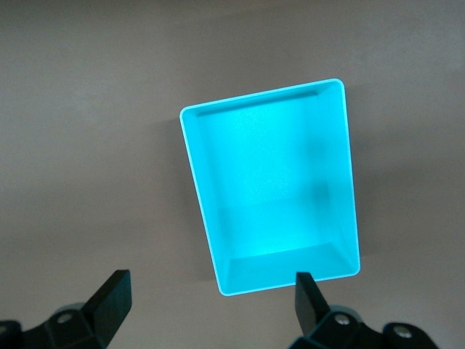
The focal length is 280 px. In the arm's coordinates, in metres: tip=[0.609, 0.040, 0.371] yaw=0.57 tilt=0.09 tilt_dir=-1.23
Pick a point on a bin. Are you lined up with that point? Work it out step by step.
Bin: at (200, 189)
Where the gripper would land: (229, 173)
Error right in the image ≈ -0.038 m
Error up in the image ≈ -0.005 m
Image right, in the arm's axes = (cos(yaw), sin(yaw)) = (cos(0.57), sin(0.57)) = (0.842, 0.540)
Image up, in the arm's axes = (-sin(yaw), cos(yaw)) = (-0.540, 0.842)
Move = error right · image right + error up · image up = -0.038 · (0.842, 0.540) + (-0.005) · (-0.540, 0.842) = (-0.029, -0.025) m
New position = tip + move = (0.609, 0.040) + (-0.029, -0.025) = (0.580, 0.015) m
Length of the move = √((-0.029)² + (-0.025)²) = 0.038 m
Lined up (within 0.02 m)? 0.038 ≥ 0.02, so no
